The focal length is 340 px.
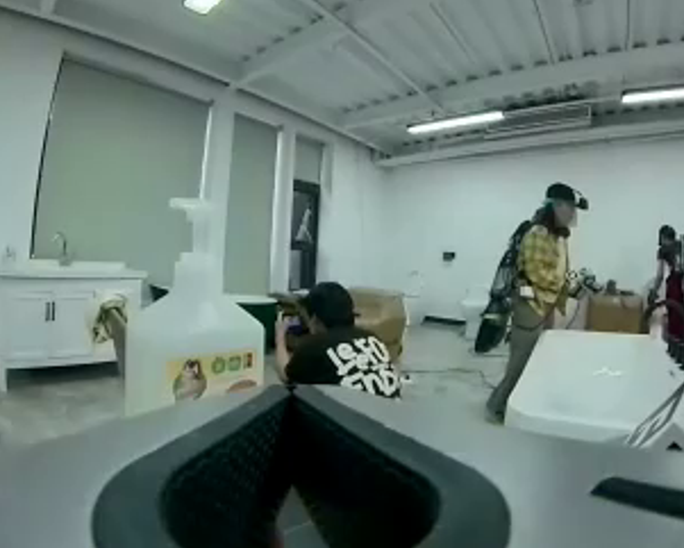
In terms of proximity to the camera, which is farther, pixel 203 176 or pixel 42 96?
pixel 203 176

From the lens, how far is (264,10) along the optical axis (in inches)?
82.34

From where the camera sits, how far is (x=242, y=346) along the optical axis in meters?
0.25

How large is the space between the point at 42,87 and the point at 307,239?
3450 mm

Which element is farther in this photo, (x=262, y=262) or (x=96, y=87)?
(x=262, y=262)

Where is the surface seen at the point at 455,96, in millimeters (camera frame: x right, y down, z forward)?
(1266, -1851, 3314)

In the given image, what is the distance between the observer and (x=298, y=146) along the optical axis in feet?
13.69

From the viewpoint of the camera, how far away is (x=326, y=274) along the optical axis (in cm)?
460.9

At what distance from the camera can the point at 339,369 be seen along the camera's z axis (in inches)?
50.14

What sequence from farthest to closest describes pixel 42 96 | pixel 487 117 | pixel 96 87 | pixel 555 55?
pixel 487 117, pixel 555 55, pixel 96 87, pixel 42 96

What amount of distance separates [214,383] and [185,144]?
3.28 meters

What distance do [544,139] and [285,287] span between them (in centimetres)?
359.7

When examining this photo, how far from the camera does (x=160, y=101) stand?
2.61 meters

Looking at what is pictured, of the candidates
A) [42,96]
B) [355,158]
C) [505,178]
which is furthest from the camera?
[355,158]

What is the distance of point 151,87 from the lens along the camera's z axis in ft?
8.25

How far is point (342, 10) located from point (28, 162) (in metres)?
2.65

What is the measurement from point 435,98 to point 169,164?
288.9cm

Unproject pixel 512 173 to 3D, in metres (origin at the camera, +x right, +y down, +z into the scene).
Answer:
(2.272, -1.248, 4.218)

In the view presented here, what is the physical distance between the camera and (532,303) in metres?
2.03

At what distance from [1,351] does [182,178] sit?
2103 mm

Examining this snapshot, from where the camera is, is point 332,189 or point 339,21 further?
point 332,189

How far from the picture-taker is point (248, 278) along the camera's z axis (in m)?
3.69

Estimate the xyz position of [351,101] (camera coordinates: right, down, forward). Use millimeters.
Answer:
(150, -2086, 3831)
